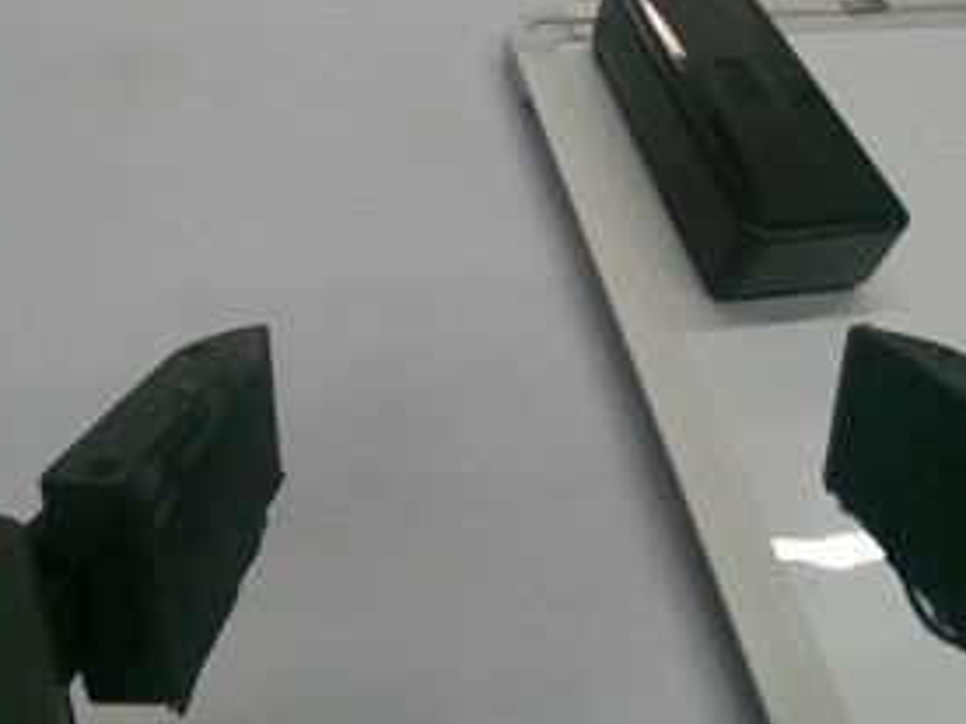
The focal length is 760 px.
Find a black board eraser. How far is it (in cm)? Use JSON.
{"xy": [789, 211], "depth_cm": 20.1}
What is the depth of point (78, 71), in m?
0.26
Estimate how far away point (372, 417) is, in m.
0.19
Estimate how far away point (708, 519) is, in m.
0.18
